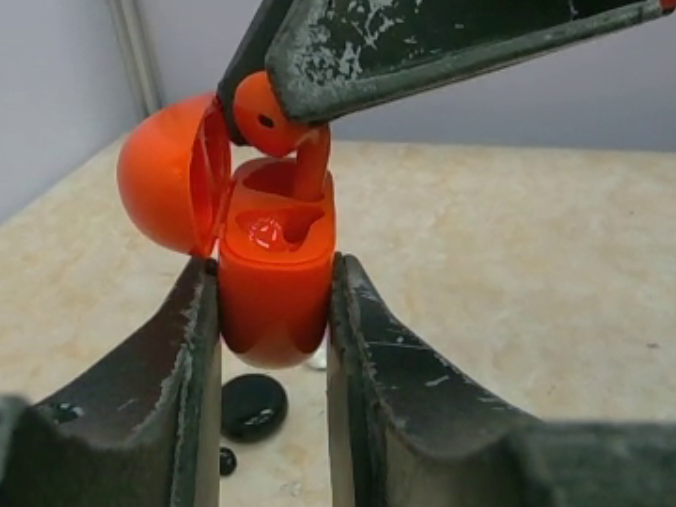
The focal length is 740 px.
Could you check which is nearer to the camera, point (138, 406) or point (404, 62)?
point (138, 406)
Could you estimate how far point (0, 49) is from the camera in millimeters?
approximately 724 mm
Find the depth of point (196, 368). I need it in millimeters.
approximately 97 mm
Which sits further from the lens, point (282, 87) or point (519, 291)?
point (519, 291)
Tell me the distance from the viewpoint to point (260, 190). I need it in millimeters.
approximately 140 mm
